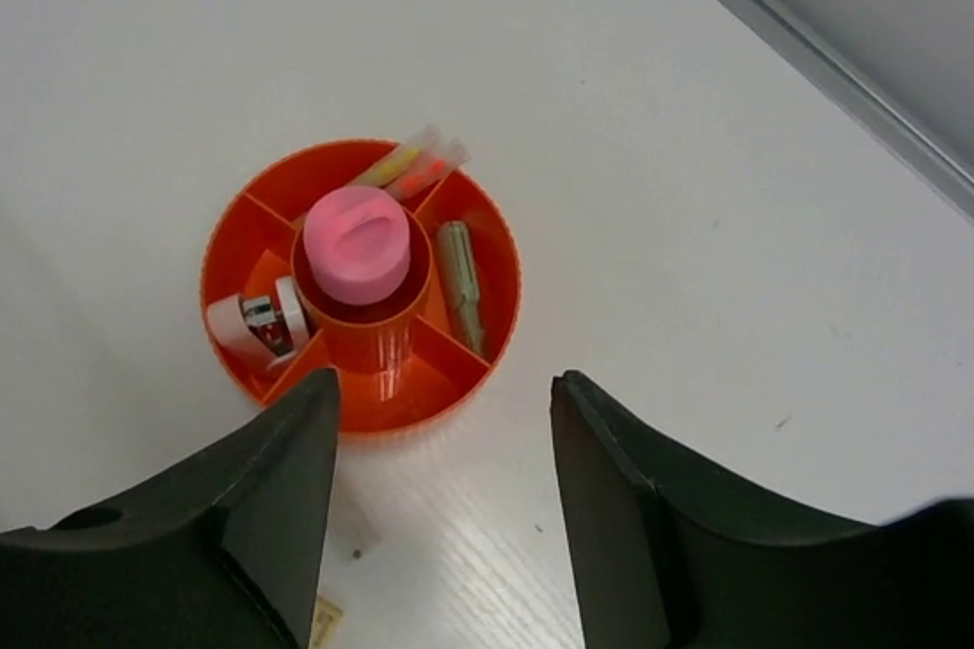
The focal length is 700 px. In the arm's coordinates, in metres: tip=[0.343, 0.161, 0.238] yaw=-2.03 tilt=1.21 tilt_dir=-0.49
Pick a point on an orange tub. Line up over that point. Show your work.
Orange tub: at (233, 249)
Spot straight below the gripper: (412, 484)
Gap right in the image ~ -0.092 m
Gap up in the image ~ 0.106 m
Image right, in the arm's axes = (cos(yaw), sin(yaw)) = (cos(-2.03), sin(-2.03)) = (-0.443, -0.896)
Image up, in the arm's axes = (-sin(yaw), cos(yaw)) = (0.896, -0.443)
Move = gap right * image right + gap up * image up = -0.092 * (-0.443, -0.896) + 0.106 * (0.896, -0.443) = (0.136, 0.035) m
Target = tip + move = (0.343, 0.161) + (0.136, 0.035) = (0.479, 0.196) m
Distance to move = sqrt(0.136**2 + 0.035**2) = 0.140 m
Lined up already (within 0.02 m)? 0.140 >= 0.02, so no
